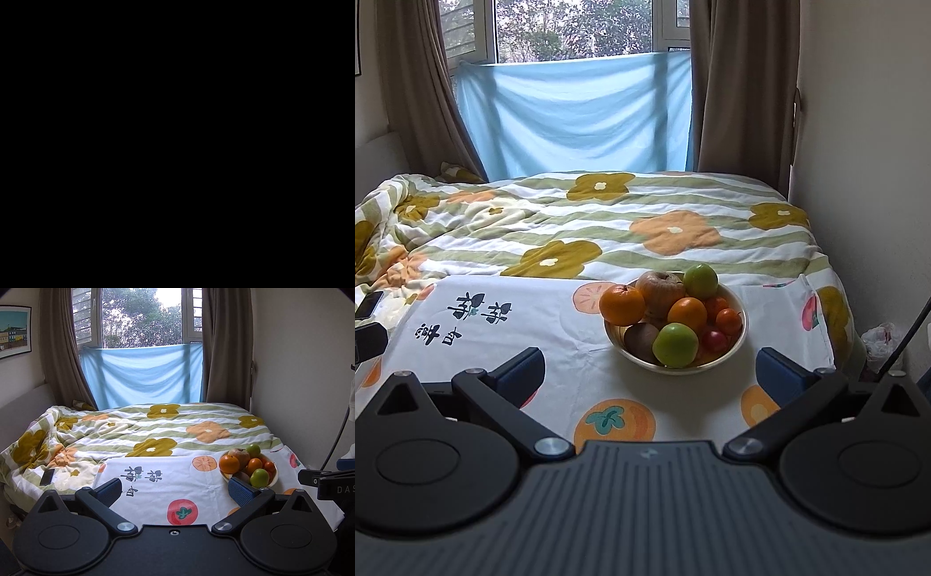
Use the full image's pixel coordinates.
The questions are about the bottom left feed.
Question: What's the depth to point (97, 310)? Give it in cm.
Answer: around 117.6 cm

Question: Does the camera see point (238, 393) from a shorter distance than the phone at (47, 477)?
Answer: nope

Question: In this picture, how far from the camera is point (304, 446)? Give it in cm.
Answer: around 87.4 cm

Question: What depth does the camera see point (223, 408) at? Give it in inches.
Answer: around 55.7 in

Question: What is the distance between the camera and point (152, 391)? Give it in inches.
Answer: around 67.5 in

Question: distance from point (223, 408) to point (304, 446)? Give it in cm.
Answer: around 78.4 cm

